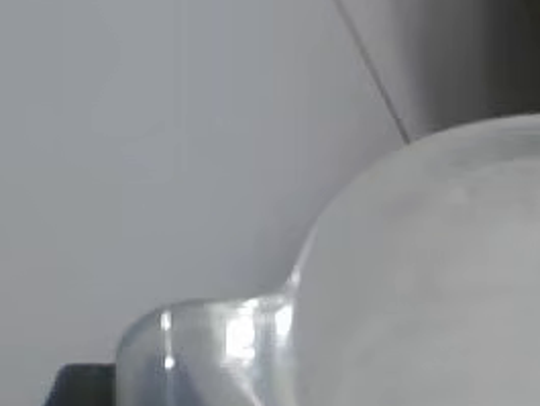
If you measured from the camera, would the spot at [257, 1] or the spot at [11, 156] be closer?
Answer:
The spot at [11, 156].
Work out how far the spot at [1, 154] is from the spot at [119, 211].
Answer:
9.2 cm.
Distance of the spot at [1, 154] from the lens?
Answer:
56.6 cm.
